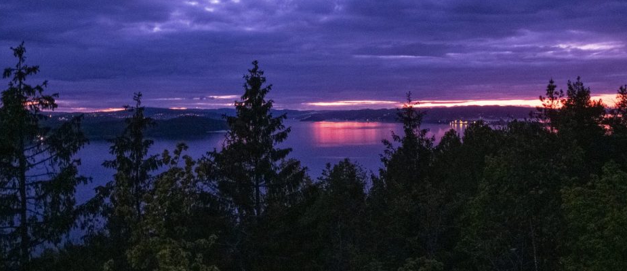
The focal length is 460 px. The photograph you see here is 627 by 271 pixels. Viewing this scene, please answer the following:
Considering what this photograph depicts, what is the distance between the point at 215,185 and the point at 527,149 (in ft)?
48.7

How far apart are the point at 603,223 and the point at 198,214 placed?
15.6 metres

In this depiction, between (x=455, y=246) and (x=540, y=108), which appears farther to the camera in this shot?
(x=540, y=108)

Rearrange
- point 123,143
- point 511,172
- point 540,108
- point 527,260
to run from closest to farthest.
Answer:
1. point 511,172
2. point 527,260
3. point 123,143
4. point 540,108

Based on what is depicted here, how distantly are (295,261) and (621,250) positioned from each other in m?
13.6

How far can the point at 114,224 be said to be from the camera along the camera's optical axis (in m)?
20.7

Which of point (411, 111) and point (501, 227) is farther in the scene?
point (411, 111)

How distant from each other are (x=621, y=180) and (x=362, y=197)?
14.6m

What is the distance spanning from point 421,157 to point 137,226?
2791 cm

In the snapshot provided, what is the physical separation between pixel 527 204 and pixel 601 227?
506 centimetres

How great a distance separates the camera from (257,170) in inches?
952

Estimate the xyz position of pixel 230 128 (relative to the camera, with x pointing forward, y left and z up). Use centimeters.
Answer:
(2367, 426, 38)

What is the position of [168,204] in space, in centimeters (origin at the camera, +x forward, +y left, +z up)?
(820, 258, -122)

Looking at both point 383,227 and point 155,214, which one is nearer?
point 155,214

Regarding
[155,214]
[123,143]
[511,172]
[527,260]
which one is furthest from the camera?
[123,143]

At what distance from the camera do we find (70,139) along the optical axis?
16.2 metres

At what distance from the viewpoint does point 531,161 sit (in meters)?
12.4

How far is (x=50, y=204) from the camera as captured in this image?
51.9 ft

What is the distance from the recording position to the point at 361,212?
21.9 metres

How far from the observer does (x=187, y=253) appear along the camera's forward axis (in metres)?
8.15

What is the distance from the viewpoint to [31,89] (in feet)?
50.3

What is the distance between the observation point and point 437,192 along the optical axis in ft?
79.7

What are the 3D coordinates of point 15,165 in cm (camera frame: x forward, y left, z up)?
(1571, 1016, -102)
